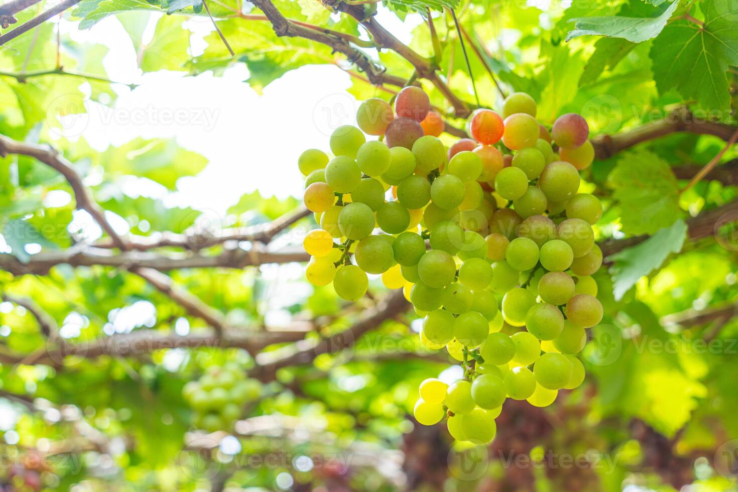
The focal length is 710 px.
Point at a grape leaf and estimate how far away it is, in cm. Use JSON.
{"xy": [645, 193], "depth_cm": 51.9}
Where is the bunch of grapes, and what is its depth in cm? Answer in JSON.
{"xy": [467, 243], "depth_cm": 37.9}
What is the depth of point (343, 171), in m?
0.371
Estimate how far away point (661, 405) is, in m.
0.717
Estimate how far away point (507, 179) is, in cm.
39.3
